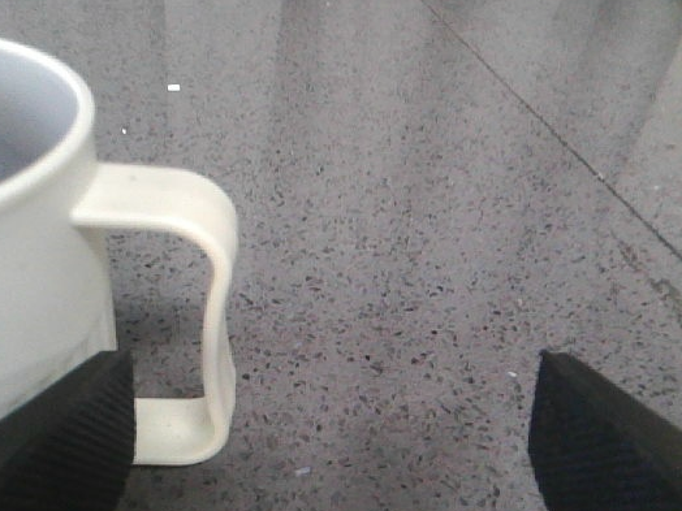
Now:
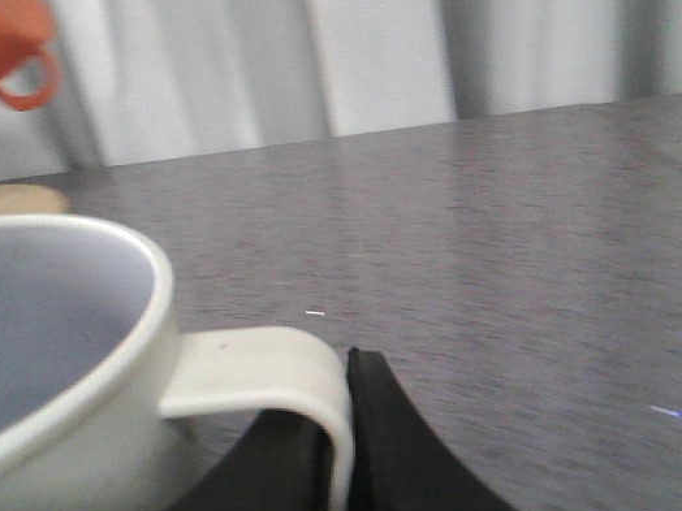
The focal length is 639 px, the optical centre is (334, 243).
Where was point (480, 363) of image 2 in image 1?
[277, 182]
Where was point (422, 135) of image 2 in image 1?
out of view
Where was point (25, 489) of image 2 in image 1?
moved
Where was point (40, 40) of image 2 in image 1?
out of view
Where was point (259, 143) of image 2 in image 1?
out of view
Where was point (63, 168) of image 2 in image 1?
out of view
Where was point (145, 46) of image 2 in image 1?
out of view
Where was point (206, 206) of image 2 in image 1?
[12, 24]
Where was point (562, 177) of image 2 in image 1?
[375, 45]
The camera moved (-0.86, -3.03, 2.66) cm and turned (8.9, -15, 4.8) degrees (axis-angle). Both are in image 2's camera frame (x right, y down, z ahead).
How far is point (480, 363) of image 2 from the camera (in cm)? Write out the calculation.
Same point in image 1: (277, 182)
Lens distortion: small
Corrected for the turn = (277, 182) rotated by (-8.9, 15, -4.8) degrees = (445, 280)
Disparity in y = 280 − 363 = -83 px
Pixels from centre = 280 − 243 = 37 px
Depth = (focal length × move down − pixels from centre × move ahead) / disparity = (639 × (-3.03) − 37 × 2.66) / (-83) = (-1936.17 − 98.42) / (-83) = -2034.59 / (-83) = 24.5 cm
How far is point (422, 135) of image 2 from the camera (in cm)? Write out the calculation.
Same point in image 1: out of view, so can't triangulate
Depth ≈ 47.9 cm
